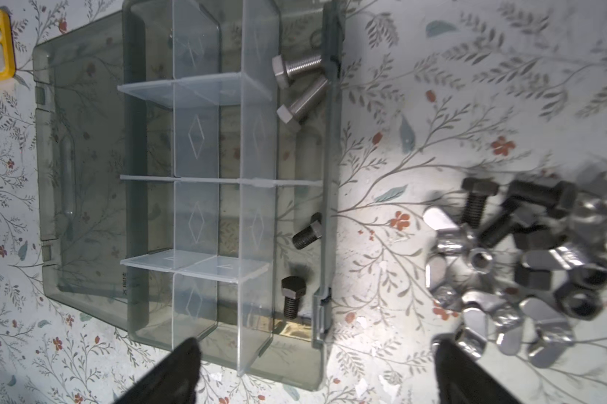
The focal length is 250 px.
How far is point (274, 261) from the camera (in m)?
0.245
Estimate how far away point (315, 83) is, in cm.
20.9
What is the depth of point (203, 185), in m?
0.234
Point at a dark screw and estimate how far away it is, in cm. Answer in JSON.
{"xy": [479, 187], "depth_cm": 17.4}
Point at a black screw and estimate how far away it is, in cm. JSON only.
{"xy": [516, 217], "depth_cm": 16.9}
